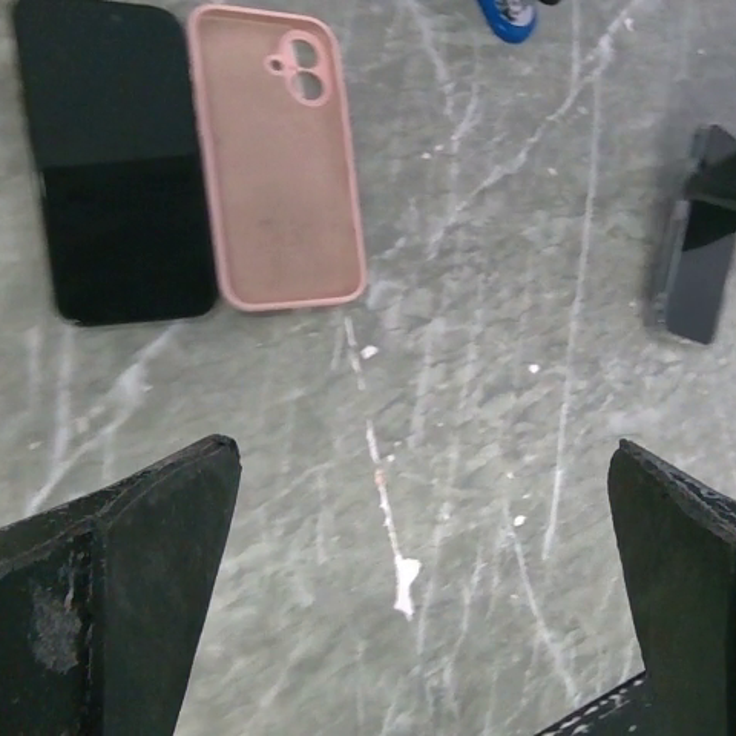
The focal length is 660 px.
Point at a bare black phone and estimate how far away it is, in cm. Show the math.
Position in the image: (114, 161)
Opposite edges: (36, 167), (198, 147)
Span in pixels = √((198 - 36)² + (167 - 147)²) = 163 px
Actual span ≈ 7.0 cm
Distance from the camera = focal length × actual span / span in pixels = 660 × 7.0 / 163 = 28.3 cm
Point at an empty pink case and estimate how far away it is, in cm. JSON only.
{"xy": [275, 154], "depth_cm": 34.2}
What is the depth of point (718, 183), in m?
0.42
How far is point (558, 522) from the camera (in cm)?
42.6
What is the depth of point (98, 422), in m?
0.30
